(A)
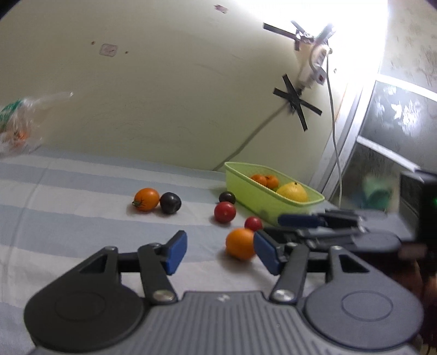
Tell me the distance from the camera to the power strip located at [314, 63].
43.7 cm
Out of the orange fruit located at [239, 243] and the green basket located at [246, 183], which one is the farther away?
the green basket
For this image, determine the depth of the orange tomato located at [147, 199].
23.1 cm
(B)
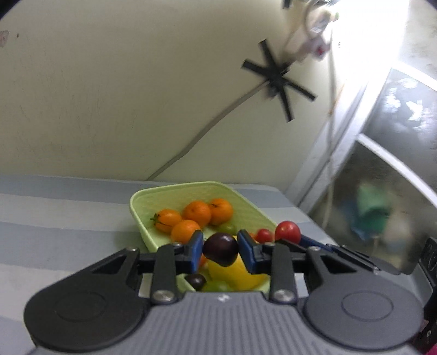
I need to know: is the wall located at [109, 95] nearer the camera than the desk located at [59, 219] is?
no
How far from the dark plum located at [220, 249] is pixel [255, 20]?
34.9 cm
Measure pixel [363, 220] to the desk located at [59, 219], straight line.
67.3 cm
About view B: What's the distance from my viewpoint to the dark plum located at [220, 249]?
13.9 cm
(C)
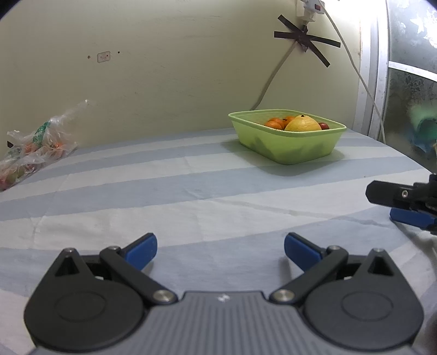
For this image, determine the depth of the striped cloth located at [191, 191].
23.2 cm
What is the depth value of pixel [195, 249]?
15.9 cm
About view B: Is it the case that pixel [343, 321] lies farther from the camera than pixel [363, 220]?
no
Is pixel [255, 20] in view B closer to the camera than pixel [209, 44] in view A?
yes
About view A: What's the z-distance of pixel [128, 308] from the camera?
4.9 cm
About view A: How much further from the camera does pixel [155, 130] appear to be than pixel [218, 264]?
21.2 cm
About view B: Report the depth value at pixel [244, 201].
30.9 cm
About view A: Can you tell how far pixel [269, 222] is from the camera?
31.9 cm
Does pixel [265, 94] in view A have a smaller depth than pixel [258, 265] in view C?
no
